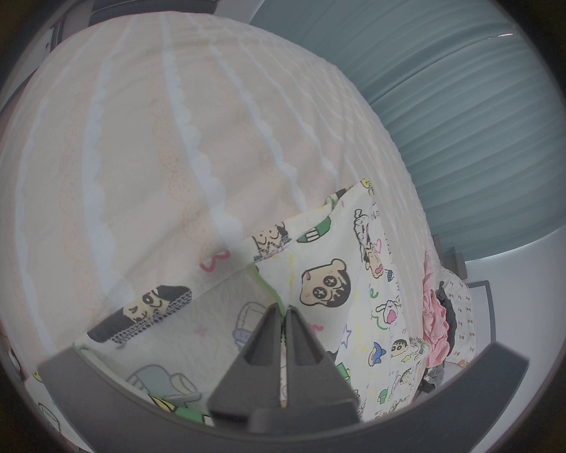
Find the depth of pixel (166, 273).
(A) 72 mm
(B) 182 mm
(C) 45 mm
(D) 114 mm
A

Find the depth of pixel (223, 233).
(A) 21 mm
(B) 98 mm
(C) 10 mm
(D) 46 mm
B

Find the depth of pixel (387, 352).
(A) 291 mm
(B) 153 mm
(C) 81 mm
B

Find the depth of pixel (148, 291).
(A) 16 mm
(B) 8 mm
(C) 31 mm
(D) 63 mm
D

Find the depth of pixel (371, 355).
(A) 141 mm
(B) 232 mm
A

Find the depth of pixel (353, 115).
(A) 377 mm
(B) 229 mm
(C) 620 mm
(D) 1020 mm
A

